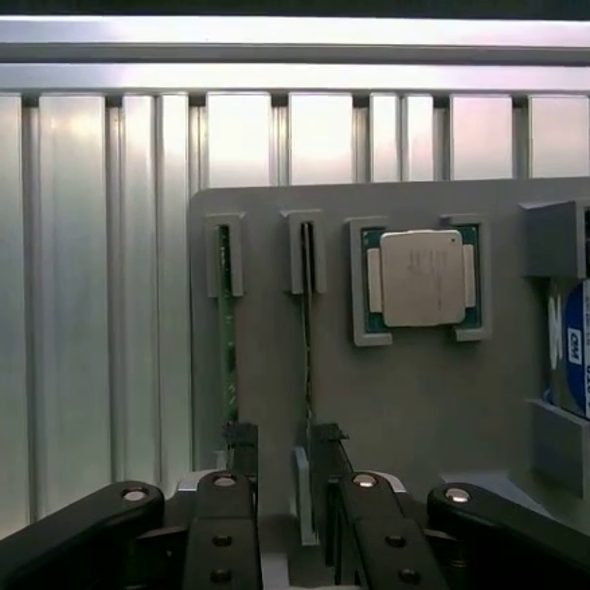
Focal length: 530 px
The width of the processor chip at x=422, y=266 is 1.5 inches.
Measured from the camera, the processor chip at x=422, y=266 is 9.4 inches away.
